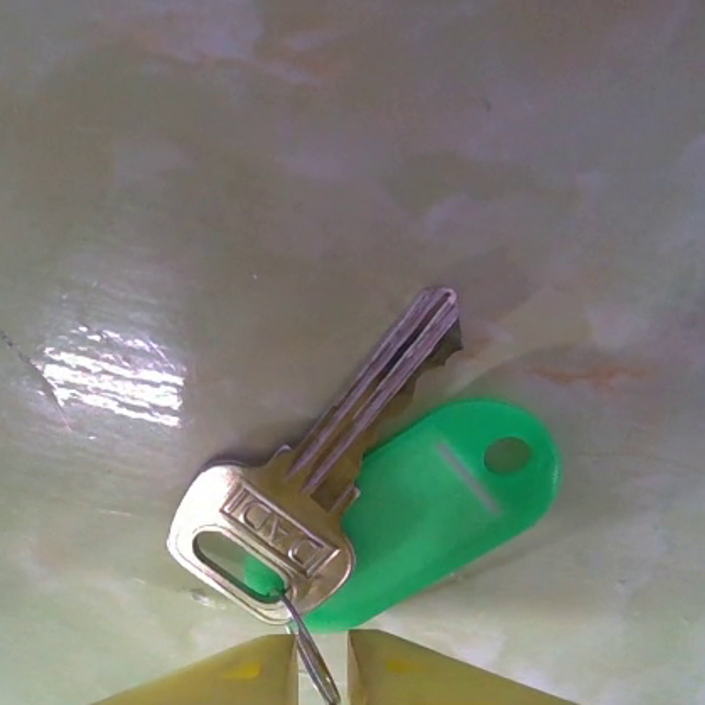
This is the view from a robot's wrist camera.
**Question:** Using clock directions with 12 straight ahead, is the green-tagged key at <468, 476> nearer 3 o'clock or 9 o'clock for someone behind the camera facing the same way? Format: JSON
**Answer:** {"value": "3 o'clock"}

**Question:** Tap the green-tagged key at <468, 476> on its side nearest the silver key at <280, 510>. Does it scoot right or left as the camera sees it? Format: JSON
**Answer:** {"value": "right"}

